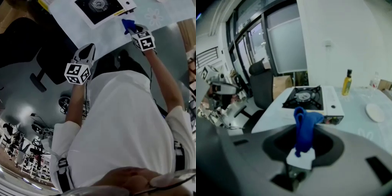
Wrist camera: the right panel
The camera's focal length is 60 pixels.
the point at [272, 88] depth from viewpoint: 65.4 cm
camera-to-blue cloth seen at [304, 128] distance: 8.9 cm
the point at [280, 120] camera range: 33.9 cm
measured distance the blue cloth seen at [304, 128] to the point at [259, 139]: 6.6 cm
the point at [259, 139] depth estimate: 5.4 cm
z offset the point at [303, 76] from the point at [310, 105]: 197.6 cm
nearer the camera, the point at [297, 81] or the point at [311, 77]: the point at [311, 77]
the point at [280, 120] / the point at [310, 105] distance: 20.2 cm
